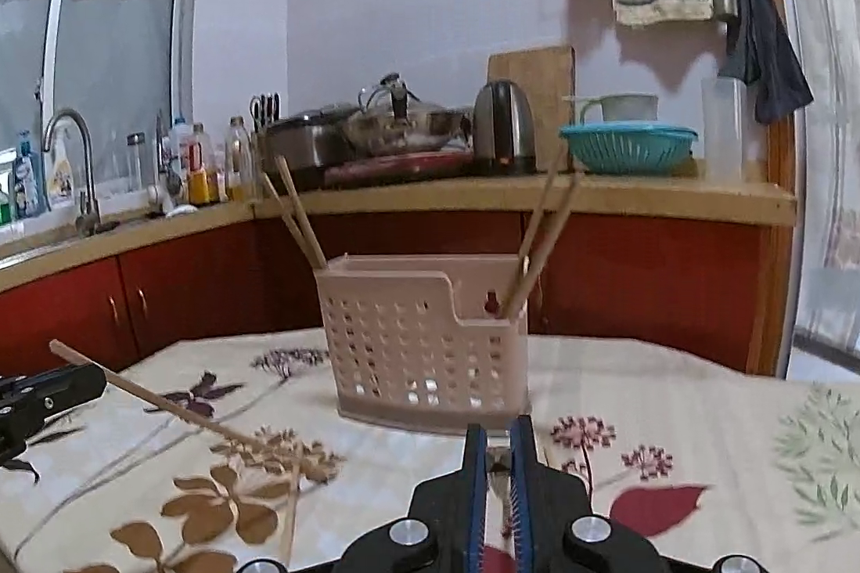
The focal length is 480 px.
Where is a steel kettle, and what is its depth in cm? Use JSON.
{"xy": [501, 106], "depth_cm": 97.8}
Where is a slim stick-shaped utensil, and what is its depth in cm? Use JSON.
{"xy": [302, 216], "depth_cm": 38.0}
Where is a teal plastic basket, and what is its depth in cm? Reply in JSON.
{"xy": [615, 149], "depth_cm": 91.6}
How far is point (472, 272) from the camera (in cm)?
42.2
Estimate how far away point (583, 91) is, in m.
1.15
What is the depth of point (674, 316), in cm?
66.8
